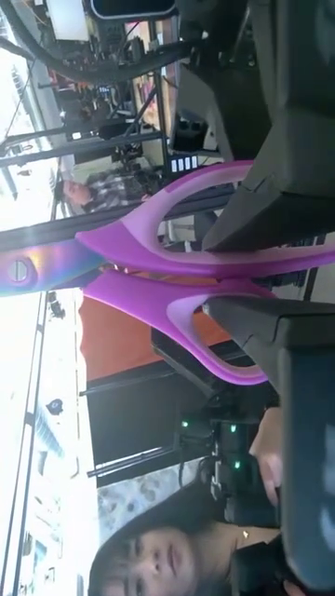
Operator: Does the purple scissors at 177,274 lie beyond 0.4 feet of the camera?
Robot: Nope
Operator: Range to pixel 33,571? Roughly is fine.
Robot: About 8 feet
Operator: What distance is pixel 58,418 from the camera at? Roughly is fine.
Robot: About 11 feet
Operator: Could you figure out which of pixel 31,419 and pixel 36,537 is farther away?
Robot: Pixel 31,419
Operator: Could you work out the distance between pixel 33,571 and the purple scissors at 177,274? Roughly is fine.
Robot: About 11 feet
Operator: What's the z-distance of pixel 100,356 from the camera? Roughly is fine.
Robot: About 7 feet
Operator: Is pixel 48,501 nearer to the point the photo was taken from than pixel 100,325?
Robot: Nope
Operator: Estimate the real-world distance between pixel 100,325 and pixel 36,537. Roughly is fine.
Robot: About 6 feet
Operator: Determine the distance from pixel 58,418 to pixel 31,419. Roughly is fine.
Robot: About 1 foot
